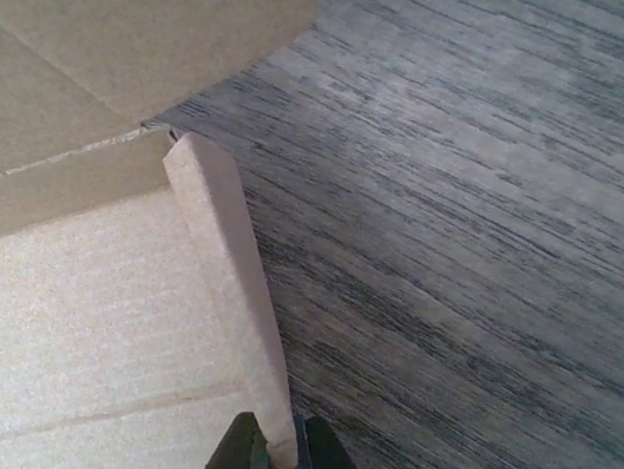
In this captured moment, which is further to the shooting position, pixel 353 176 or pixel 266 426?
pixel 353 176

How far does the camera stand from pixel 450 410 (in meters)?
0.10

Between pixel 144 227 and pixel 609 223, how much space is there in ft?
0.28

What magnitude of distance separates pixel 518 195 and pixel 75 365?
0.09 meters

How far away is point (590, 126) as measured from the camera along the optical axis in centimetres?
10.3

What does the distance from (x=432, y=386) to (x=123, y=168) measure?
70 mm

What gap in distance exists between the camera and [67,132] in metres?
0.08

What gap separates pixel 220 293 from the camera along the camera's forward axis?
87 millimetres

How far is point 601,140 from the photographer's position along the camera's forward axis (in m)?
0.10

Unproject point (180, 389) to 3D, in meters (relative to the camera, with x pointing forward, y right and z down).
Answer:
(0.100, -0.025, 0.030)

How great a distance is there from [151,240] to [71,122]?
2.9cm

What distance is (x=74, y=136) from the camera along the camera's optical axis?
0.274 ft

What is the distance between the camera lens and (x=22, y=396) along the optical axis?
0.10 metres

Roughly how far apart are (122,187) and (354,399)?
6.0 cm

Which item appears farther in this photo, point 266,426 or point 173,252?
point 173,252

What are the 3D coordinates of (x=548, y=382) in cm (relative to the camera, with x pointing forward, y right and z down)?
(10.0, 4.3, 2.7)

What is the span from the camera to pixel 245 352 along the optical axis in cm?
8.2

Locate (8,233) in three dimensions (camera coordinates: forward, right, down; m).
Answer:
(0.106, -0.062, 0.000)

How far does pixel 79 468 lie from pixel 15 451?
0.048 ft

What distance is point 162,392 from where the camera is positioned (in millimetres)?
101

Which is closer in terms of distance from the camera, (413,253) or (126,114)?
(126,114)
